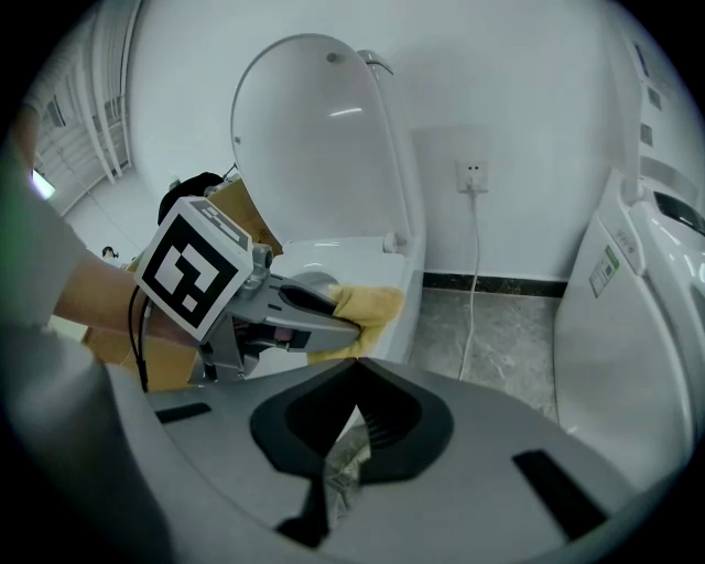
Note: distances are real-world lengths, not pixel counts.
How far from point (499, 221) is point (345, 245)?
45.8 cm

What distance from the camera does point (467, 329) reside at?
20.34 inches

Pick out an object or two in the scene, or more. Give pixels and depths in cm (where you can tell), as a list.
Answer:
- lid (320,133): 20.5 cm
- white cable (475,277)

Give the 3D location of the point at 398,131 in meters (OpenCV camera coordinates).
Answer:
(0.057, -0.199, 0.179)

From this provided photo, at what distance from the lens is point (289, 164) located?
0.864ft

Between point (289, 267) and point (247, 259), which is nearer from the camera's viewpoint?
point (247, 259)

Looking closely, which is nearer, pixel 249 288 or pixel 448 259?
pixel 249 288

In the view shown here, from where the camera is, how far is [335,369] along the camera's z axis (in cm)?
9.1

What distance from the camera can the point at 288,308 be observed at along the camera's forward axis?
13.4cm

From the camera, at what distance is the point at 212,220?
8.6 cm

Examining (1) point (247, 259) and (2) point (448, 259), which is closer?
(1) point (247, 259)

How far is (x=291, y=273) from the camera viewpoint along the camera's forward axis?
1.182 ft

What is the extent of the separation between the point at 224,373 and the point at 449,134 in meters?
0.572

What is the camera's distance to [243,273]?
0.085m

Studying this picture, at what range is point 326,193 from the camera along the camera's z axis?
0.914 ft

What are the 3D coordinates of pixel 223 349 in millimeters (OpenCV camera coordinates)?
(-96, 52, 95)

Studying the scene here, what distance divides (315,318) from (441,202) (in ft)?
1.565

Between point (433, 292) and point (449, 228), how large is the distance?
29.7 centimetres
